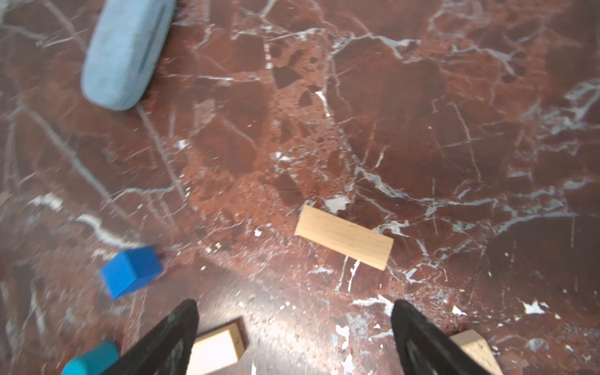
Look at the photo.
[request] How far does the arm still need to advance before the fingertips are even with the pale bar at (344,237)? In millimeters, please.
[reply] 75 mm in the pointing direction.
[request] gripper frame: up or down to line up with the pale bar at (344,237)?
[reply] Move down.
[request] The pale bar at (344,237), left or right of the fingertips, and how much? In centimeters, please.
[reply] Best guess: 4 cm to the right.
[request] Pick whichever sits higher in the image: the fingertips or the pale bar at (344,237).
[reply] In the image, the pale bar at (344,237) appears higher than the fingertips.
